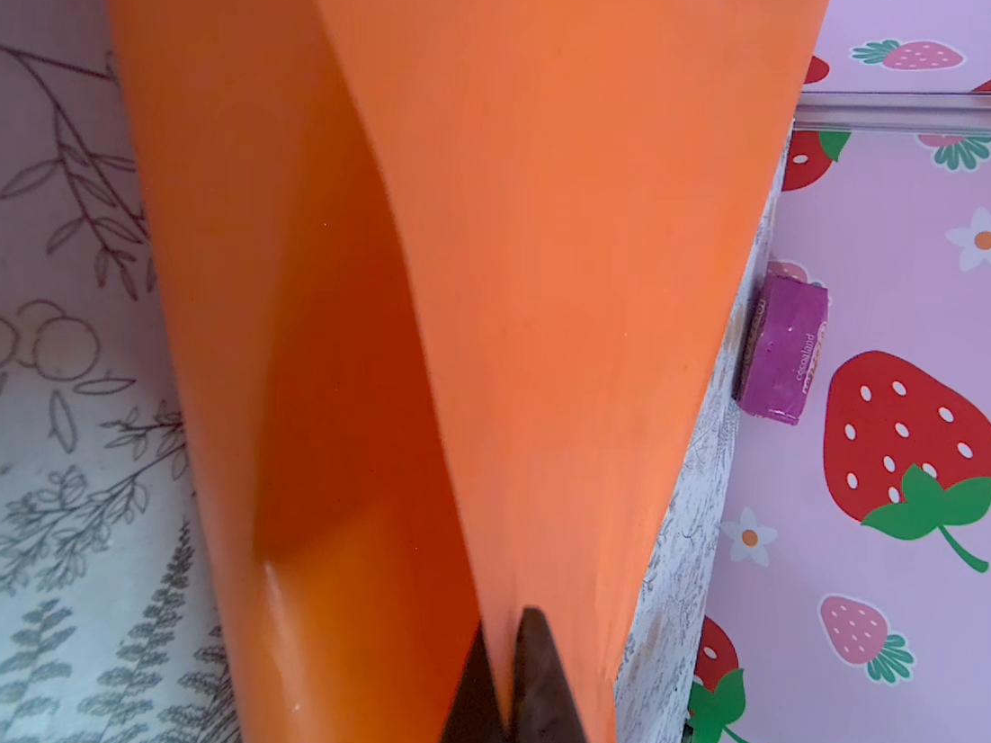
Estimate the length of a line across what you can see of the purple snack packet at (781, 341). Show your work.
Actual size ~ 14.1 cm
Endpoints: (763, 417), (800, 269)
Size in pixels = sqrt((800 - 763)**2 + (417 - 269)**2) = 153 px
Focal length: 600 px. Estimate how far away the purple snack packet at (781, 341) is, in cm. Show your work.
Depth = focal length * actual size / size in pixels = 600 * 14.1 / 153 = 55.3 cm
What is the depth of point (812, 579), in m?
0.68
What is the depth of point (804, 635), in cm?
68.3
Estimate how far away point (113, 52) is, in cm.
9.1
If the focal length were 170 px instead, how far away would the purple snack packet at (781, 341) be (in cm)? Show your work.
Depth = focal length * actual size / size in pixels = 170 * 14.1 / 153 = 15.7 cm
